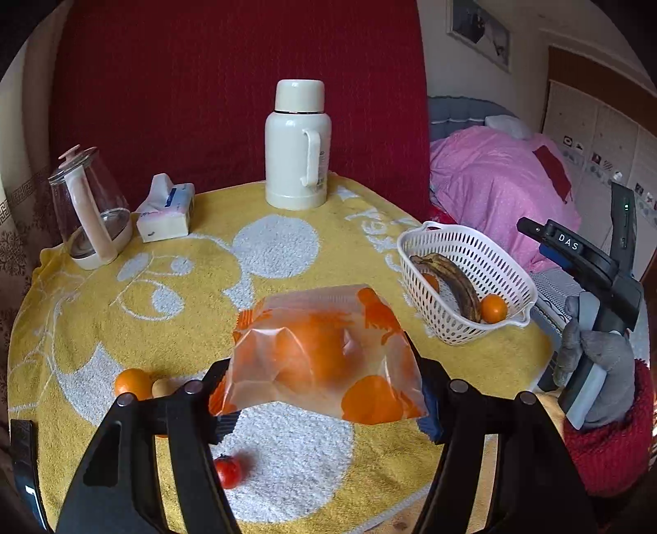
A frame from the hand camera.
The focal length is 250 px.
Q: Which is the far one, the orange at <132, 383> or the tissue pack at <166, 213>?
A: the tissue pack
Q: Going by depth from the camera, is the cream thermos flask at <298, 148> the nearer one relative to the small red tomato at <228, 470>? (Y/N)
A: N
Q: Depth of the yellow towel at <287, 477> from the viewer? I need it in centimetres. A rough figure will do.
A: 15 centimetres
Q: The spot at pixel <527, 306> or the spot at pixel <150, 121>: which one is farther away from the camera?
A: the spot at pixel <150, 121>
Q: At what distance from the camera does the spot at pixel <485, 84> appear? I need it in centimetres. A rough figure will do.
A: 135 centimetres
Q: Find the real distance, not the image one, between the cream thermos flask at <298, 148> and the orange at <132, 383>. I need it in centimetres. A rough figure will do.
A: 40 centimetres
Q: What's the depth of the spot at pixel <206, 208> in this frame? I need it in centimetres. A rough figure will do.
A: 45 centimetres
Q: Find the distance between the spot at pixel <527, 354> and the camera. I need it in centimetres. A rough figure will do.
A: 24 centimetres
